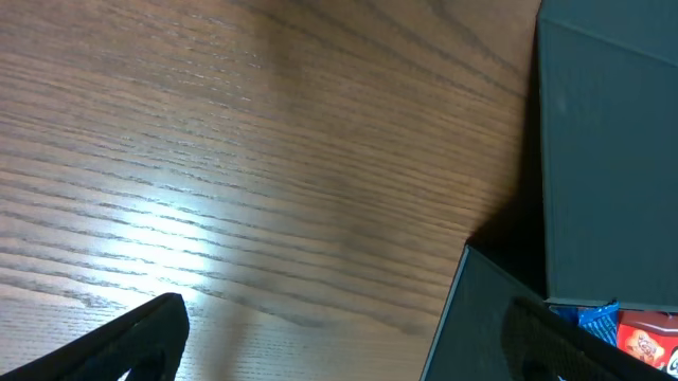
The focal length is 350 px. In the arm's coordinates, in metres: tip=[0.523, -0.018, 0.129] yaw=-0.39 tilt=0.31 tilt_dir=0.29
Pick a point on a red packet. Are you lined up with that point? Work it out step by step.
Red packet: pixel (648, 328)
Spot straight below the gripper: (288, 190)
Error right in the image ~ 0.243 m
Error up in the image ~ -0.096 m
Image right, in the arm's axes = (cos(yaw), sin(yaw)) = (cos(-0.39), sin(-0.39)) = (0.925, -0.380)
Image up, in the arm's axes = (-sin(yaw), cos(yaw)) = (0.380, 0.925)
Move = error right * image right + error up * image up = 0.243 * (0.925, -0.380) + (-0.096) * (0.380, 0.925) = (0.188, -0.181) m
Goal = tip + move = (0.523, -0.018) + (0.188, -0.181) = (0.711, -0.199) m
Length of the move = sqrt(0.188**2 + (-0.181)**2) = 0.261 m
Lined up (within 0.02 m)? 0.261 >= 0.02, so no
